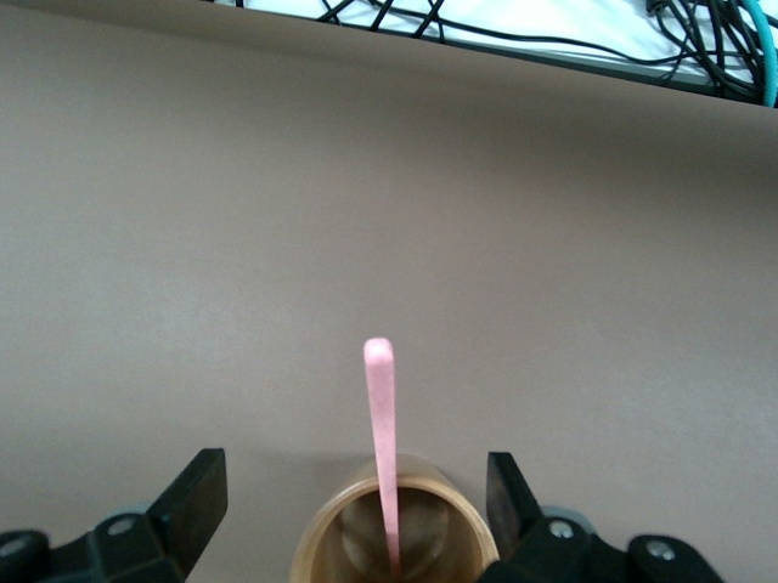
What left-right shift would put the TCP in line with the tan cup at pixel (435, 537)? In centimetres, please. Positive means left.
-3.9

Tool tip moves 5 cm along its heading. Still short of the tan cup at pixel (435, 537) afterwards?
yes

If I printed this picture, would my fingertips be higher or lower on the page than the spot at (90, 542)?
higher

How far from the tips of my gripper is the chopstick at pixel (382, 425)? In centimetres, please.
1.8

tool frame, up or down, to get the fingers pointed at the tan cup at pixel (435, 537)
down

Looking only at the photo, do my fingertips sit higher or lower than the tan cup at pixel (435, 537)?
higher

